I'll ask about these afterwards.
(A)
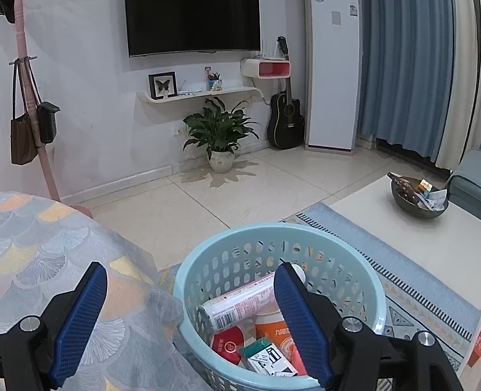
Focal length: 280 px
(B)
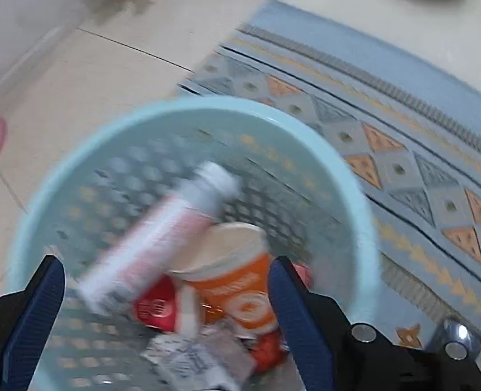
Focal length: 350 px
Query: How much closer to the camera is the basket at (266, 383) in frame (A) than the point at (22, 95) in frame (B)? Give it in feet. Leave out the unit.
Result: 3.8
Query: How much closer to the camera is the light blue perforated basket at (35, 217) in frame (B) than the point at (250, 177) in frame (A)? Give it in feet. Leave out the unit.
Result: 5.9
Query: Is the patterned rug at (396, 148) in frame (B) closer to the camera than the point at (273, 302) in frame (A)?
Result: No.
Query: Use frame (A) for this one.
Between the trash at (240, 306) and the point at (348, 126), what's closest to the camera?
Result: trash at (240, 306)
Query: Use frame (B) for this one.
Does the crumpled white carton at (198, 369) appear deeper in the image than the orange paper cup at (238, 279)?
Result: No.
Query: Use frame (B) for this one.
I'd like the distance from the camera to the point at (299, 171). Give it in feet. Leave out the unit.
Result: 0.9
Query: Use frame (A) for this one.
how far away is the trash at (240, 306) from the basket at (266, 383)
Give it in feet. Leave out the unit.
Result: 0.5
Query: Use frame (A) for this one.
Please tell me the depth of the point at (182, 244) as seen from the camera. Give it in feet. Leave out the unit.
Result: 4.5
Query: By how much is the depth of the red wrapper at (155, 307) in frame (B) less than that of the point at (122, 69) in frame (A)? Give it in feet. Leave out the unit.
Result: 3.8
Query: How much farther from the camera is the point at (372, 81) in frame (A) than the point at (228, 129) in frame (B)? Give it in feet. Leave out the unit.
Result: 6.7
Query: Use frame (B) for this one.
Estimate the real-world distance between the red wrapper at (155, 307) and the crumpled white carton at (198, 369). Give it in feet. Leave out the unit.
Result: 0.5
